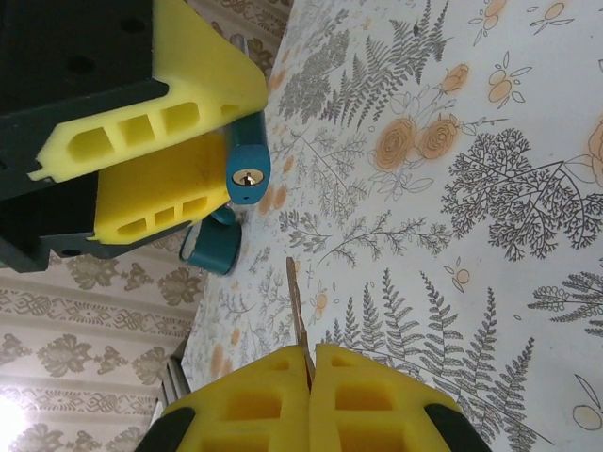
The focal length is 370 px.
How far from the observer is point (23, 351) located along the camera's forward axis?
0.541 metres

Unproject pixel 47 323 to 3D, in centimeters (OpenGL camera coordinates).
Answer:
(-38.9, -14.8, -55.1)

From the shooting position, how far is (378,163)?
0.273 m

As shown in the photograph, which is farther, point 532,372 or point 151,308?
point 151,308

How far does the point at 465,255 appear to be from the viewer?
7.38 inches

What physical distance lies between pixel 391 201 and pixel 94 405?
611 millimetres

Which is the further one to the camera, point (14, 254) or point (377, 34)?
point (377, 34)

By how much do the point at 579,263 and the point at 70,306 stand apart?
64.0 centimetres

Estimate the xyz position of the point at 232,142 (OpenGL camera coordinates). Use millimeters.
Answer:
(-22, 25, -110)

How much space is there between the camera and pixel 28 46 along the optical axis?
0.080 m

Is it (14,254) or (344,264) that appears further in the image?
(344,264)

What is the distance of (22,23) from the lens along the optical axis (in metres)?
0.082

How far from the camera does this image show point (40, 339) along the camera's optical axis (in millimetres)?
549

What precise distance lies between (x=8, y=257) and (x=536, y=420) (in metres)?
0.195

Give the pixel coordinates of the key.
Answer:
(294, 306)

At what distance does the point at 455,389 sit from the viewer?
0.563ft

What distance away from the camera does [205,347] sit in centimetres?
48.7

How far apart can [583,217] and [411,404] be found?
0.128m
